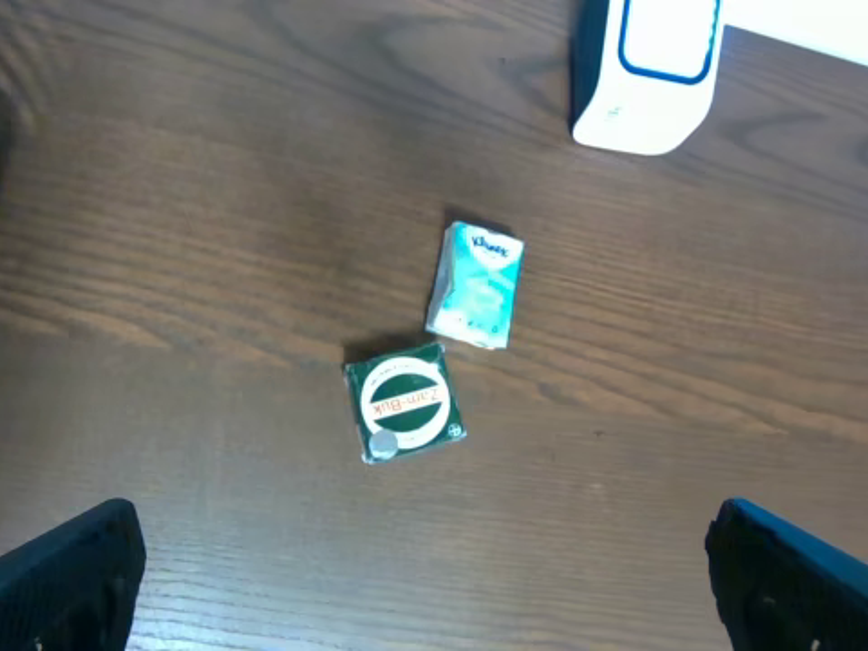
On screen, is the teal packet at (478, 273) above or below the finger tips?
above
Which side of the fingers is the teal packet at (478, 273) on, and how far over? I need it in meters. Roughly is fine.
right 0.04 m
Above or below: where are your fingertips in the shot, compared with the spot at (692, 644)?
above
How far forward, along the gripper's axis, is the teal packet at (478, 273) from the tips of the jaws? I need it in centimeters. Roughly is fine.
29 cm
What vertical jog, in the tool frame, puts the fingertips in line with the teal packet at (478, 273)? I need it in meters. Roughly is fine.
down 0.06 m
